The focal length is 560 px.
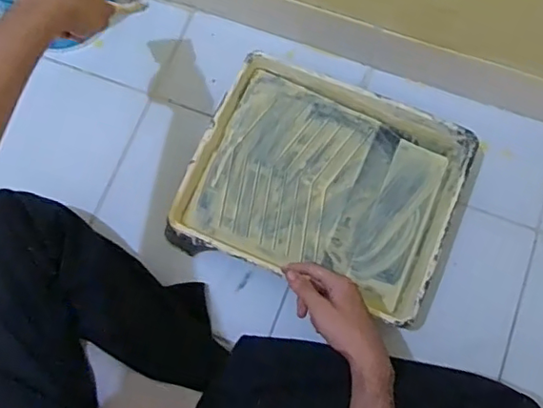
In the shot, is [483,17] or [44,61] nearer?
[483,17]

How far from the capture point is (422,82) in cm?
83.7

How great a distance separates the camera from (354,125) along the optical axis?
79.5 centimetres

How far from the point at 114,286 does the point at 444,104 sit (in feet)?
1.773

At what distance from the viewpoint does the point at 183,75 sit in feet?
2.817

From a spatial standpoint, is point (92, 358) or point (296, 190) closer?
point (92, 358)

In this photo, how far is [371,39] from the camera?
0.828 metres

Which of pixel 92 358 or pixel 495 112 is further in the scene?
pixel 495 112

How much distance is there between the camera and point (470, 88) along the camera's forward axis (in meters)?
0.819

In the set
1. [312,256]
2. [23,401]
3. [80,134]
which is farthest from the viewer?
[80,134]

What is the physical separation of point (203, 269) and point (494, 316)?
0.396 meters

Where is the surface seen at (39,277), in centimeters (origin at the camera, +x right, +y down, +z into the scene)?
(-28.4, 9.0, 68.0)

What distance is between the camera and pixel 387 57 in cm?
83.5

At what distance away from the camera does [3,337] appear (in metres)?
0.659

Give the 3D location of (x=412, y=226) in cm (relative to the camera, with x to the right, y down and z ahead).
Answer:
(19.6, 3.1, 77.7)

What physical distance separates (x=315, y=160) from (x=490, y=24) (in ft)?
0.905

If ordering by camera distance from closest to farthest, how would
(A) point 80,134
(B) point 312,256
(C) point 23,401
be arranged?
(C) point 23,401 → (B) point 312,256 → (A) point 80,134

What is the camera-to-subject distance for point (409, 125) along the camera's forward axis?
0.765 metres

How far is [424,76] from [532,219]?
0.256 metres

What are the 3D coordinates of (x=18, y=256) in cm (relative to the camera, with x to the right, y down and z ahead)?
(-30.8, 6.4, 67.7)

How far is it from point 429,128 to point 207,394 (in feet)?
1.464

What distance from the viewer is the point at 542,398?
0.717 m

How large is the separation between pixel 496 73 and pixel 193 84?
0.444 meters
